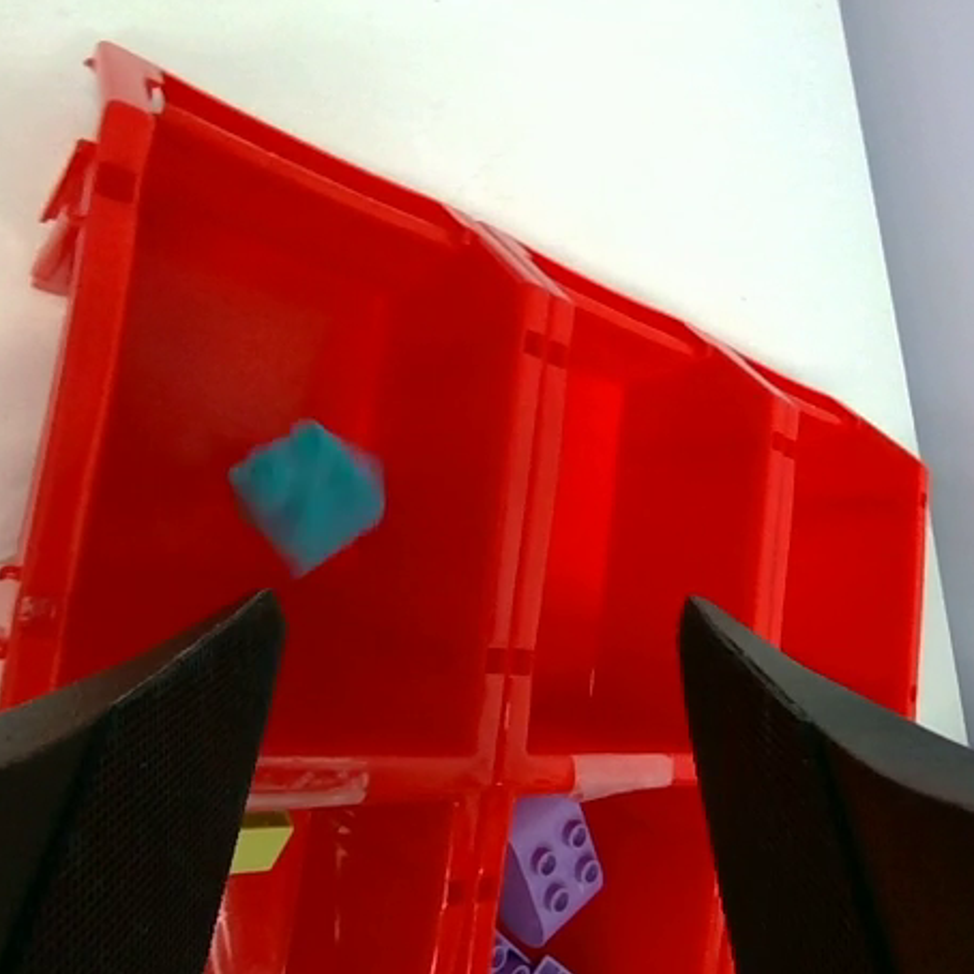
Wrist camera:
<question>Along the approach vector, what's the offset from the TCP to the square teal brick at x=305, y=485?</question>
<answer>80 mm</answer>
<question>In this wrist-cam shot, is the small pale yellow-green brick at x=262, y=839 right of the fingers? Answer yes or no.</question>
<answer>no</answer>
<question>In this wrist-cam shot, is the square teal brick at x=305, y=485 on the left or the right side of the fingers?</question>
<answer>left</answer>
